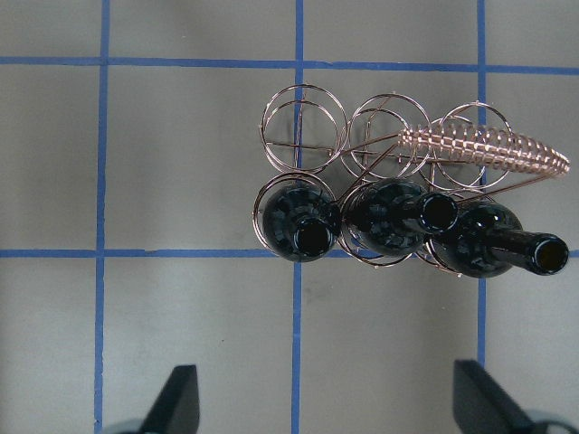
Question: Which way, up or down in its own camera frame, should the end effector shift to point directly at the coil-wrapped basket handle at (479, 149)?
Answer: Looks like up.

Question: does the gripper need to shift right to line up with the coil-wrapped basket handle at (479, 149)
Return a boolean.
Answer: True

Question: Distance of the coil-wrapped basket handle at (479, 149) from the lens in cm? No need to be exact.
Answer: Depth: 21 centimetres.

